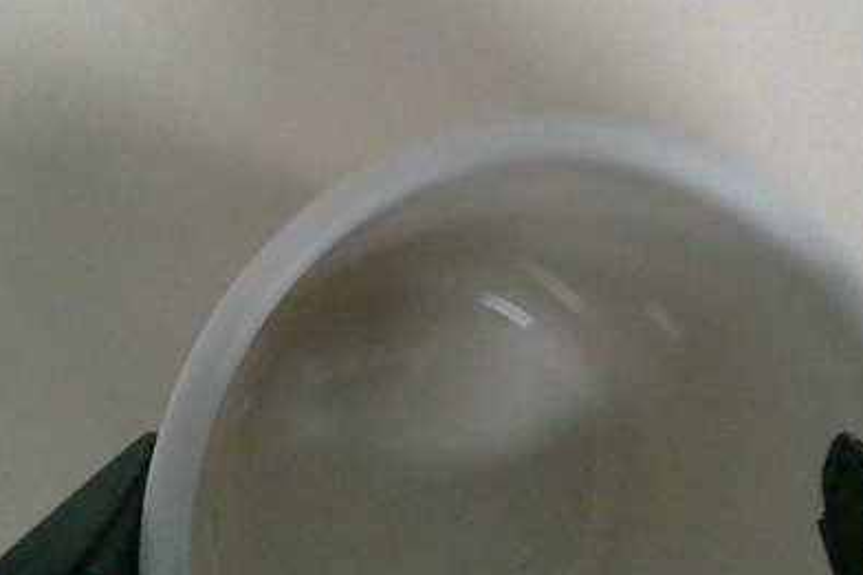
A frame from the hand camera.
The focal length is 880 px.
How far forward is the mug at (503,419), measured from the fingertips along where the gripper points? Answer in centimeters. Still 5 cm.
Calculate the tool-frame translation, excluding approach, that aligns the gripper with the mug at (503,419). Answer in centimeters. Shift 1 cm to the right and 4 cm down.
